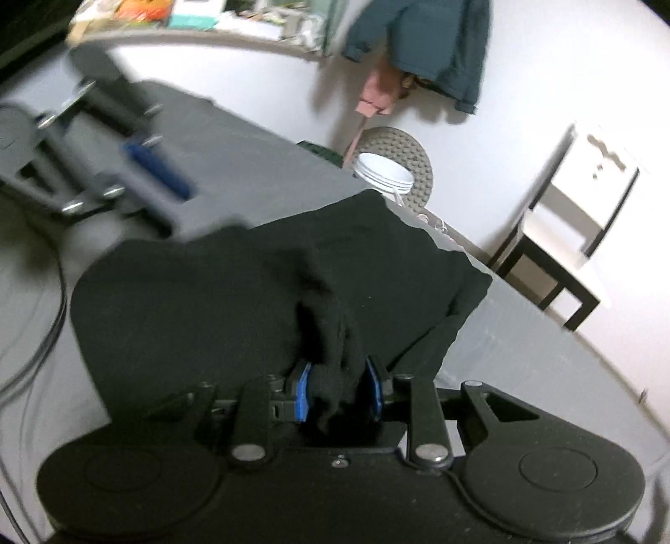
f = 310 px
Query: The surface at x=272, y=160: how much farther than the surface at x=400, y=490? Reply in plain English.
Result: Approximately 34 cm.
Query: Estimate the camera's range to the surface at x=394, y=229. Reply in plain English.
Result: The surface at x=394, y=229 sits about 33 cm away.
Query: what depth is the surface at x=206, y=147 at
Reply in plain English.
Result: It's about 36 cm away.
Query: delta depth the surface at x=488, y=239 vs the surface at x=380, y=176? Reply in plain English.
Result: Around 28 cm deeper.
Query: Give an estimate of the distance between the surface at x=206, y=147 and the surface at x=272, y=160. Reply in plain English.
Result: ~9 cm
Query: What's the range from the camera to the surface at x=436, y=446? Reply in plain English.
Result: 6 cm from the camera.
